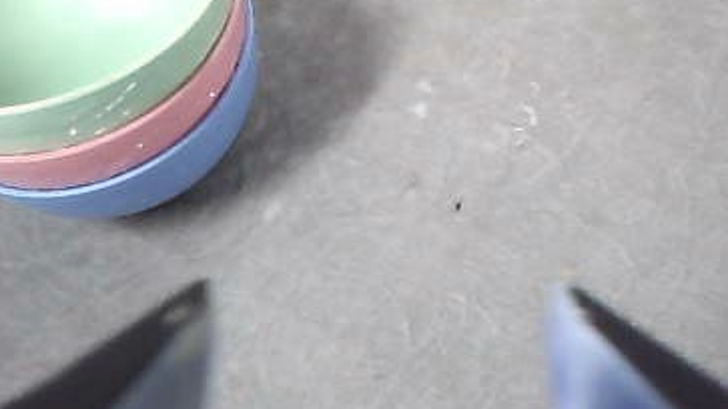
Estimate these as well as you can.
How far does the hand need to go straight ahead to be even with the green bowl seen at (53, 5)? No need to be exact. Answer: ~311 millimeters
Distance from the end of the fingers to the blue bowl seen at (181, 165), please. No need to be exact. Answer: ~248 millimeters
The green bowl seen at (53, 5): left or right of the hand? Answer: left
